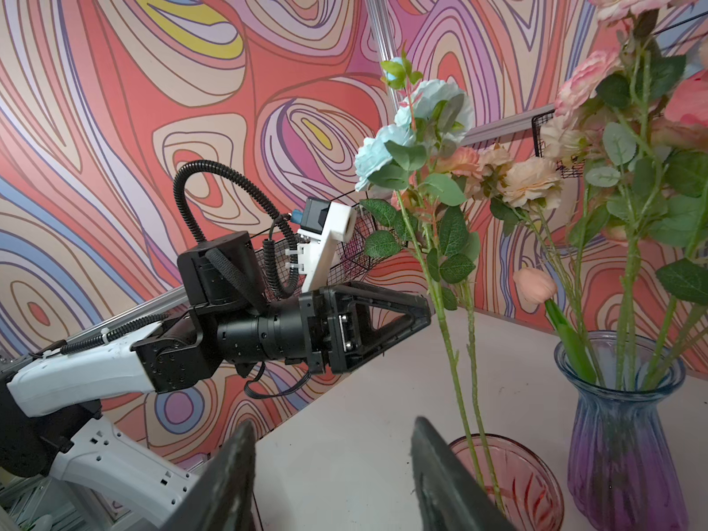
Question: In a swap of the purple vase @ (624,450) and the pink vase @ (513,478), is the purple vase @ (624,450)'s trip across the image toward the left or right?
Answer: Left

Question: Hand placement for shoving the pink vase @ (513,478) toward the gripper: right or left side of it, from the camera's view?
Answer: Right

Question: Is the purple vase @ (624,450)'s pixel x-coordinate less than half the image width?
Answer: No

